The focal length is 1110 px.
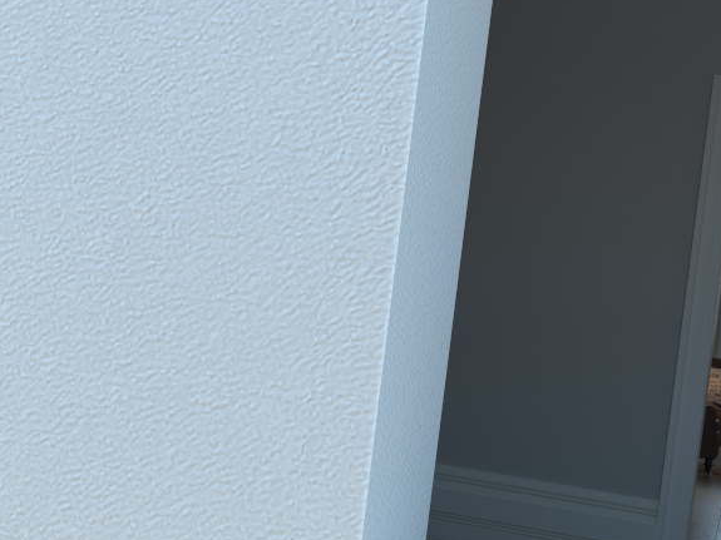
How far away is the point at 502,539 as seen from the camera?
16.1ft

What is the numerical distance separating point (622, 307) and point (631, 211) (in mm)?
424

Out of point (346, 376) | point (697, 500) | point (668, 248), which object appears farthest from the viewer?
point (697, 500)

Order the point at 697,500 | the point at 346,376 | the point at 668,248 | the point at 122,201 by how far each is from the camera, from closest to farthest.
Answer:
the point at 346,376
the point at 122,201
the point at 668,248
the point at 697,500

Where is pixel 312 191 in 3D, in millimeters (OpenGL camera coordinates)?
(-40, 67, -957)

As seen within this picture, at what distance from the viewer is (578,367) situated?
191 inches

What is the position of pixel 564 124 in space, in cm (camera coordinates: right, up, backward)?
(91, 65, -494)

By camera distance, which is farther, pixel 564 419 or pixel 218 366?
pixel 564 419

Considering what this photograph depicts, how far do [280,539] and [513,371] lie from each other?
4.09m

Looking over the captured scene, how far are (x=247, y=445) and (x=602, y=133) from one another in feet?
13.6

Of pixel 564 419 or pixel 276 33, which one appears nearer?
pixel 276 33

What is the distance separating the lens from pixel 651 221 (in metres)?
4.79

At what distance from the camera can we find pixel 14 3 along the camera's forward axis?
107 centimetres

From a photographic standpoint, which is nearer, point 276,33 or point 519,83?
point 276,33

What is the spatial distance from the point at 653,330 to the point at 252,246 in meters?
4.03

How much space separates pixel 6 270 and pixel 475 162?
4.14m

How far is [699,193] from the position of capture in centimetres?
468

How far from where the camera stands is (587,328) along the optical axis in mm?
4856

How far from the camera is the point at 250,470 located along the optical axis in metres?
0.96

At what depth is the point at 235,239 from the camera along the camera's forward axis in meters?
0.98

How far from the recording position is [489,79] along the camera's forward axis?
5.08 m

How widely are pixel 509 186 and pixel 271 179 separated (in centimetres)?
412

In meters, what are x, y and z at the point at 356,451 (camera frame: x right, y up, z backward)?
(0.00, -0.15, -0.93)
